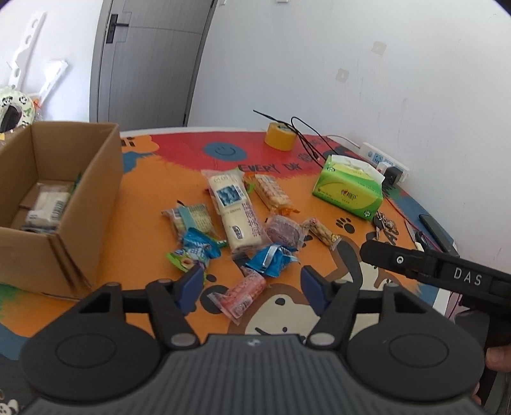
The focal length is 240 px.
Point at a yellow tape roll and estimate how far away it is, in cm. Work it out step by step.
Position in the image: (280, 139)
Endpoints: (266, 132), (295, 142)
Span in pixels = sqrt((295 - 266)^2 + (142 - 132)^2) = 31 px
Physical span ≈ 8.0 cm
Distance from the camera = focal length * physical span / span in pixels = 240 * 8.0 / 31 = 61.9 cm
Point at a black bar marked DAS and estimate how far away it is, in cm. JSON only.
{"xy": [447, 271], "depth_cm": 10.9}
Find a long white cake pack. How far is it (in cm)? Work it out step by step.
Position in the image: (236, 211)
Endpoints: (218, 214), (251, 201)
Span in pixels = sqrt((251 - 218)^2 + (214 - 201)^2) = 35 px
Physical span ≈ 4.4 cm
Distance from the camera = focal length * physical span / span in pixels = 240 * 4.4 / 35 = 30.2 cm
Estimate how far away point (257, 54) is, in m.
1.13
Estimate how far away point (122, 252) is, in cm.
24.2
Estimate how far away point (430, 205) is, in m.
0.63
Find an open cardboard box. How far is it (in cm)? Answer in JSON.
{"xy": [91, 213], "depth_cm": 18.5}
